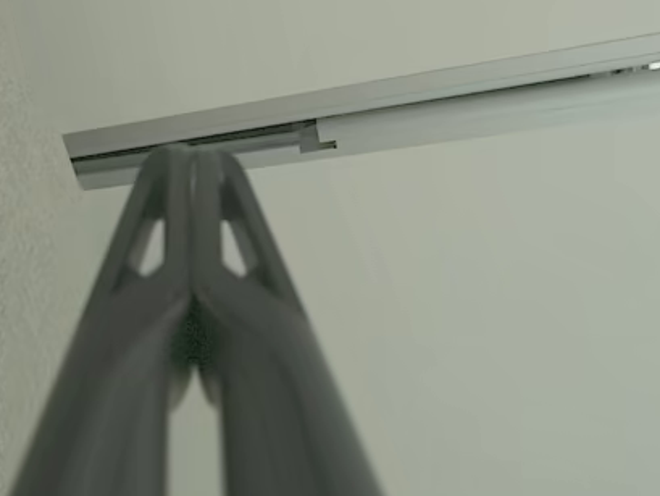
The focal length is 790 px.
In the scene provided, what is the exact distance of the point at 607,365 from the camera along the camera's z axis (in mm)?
899

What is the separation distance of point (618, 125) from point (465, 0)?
0.188 m

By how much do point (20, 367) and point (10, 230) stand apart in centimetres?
5.5

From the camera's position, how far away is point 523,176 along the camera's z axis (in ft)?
2.563

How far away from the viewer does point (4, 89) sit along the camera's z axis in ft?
1.077

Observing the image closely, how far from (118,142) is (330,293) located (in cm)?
26.9

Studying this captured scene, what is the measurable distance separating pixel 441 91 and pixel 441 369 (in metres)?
0.322

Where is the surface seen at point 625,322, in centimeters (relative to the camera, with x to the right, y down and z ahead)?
(29.4, 7.1, 87.0)

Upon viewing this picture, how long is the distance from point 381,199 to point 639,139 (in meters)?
0.239

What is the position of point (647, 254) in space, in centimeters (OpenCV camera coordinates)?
(30.4, 0.2, 82.6)

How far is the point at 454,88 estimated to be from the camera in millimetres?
723

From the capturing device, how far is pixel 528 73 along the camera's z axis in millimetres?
718

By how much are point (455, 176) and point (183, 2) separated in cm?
30.8

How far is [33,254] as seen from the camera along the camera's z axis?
33.3cm

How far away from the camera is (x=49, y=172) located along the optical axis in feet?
1.204

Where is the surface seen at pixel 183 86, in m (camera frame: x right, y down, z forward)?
(-0.136, -0.149, 0.716)

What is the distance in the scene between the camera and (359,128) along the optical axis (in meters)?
0.749

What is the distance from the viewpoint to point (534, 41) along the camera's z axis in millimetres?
703
